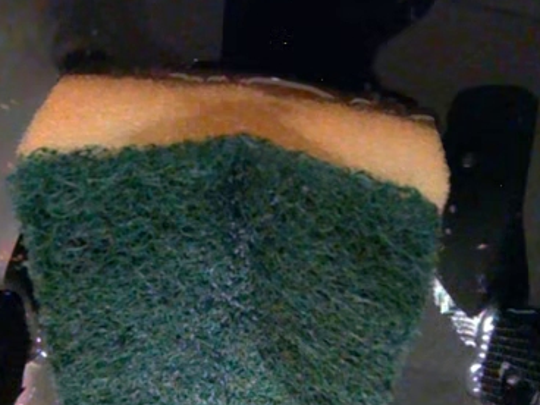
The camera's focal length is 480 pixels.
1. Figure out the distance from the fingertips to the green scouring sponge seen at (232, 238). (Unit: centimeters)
3.4
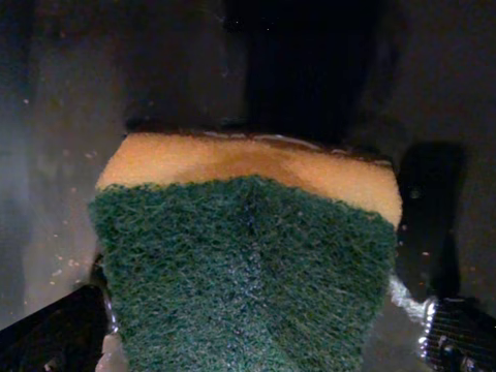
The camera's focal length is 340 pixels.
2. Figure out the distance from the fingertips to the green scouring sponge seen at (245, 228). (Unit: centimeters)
3.5
